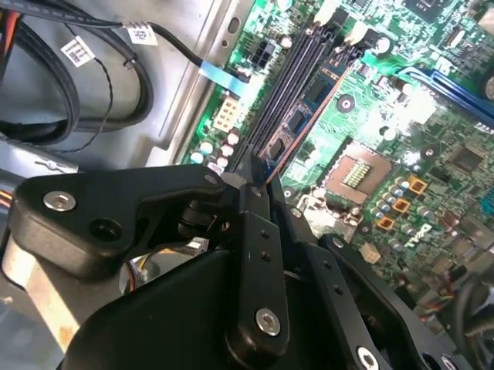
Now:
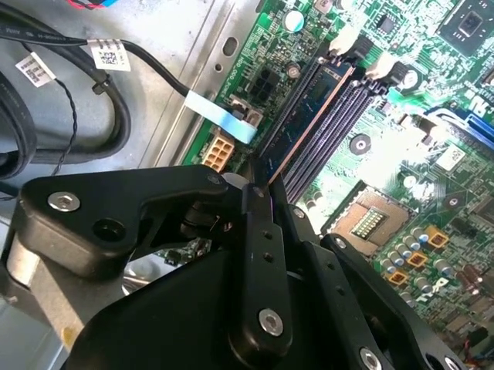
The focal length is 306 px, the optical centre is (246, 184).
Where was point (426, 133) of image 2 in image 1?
[400, 91]
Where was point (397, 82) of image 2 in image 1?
[369, 45]
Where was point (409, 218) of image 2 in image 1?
[392, 168]
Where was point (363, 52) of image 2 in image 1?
[340, 22]
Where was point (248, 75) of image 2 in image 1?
[249, 48]
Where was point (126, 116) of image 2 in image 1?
[149, 88]
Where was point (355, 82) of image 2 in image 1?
[337, 49]
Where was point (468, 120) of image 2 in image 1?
[434, 77]
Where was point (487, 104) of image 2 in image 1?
[450, 64]
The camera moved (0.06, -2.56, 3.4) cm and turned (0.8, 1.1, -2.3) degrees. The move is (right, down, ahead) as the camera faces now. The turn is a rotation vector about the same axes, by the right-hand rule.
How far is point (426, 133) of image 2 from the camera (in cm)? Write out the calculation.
Match in image 1: (400, 91)
Lens distortion: small
Without the rotation = (400, 91) rotated by (-0.8, -1.1, 2.3) degrees = (396, 103)
Disparity in x = 396 - 426 = -30 px
Pixels from centre = 396 - 246 = 150 px
Depth = (focal length × move right - pixels from centre × move ahead) / disparity = (306 × 0.06 - 150 × 3.4) / (-30) = (18.36 - 510) / (-30) = -491.64 / (-30) = 16.4 cm
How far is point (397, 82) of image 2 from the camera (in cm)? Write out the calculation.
Match in image 1: (369, 45)
Lens distortion: small
Without the rotation = (369, 45) rotated by (-0.8, -1.1, 2.3) degrees = (367, 56)
Disparity in x = 367 - 397 = -30 px
Pixels from centre = 367 - 246 = 121 px
Depth = (focal length × move right - pixels from centre × move ahead) / disparity = (306 × 0.06 - 121 × 3.4) / (-30) = (18.36 - 411.4) / (-30) = -393.04 / (-30) = 13.1 cm
